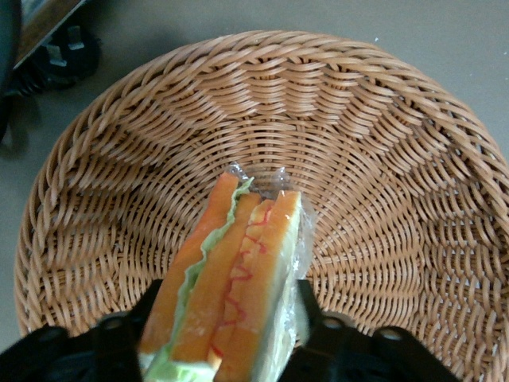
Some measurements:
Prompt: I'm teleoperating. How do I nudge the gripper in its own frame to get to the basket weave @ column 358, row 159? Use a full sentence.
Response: You'd move 0.079 m to the right, 0.068 m up and 0.051 m forward.

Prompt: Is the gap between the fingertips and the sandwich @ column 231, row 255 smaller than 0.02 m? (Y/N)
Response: N

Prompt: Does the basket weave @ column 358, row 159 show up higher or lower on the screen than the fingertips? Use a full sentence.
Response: The basket weave @ column 358, row 159 is higher in the image.

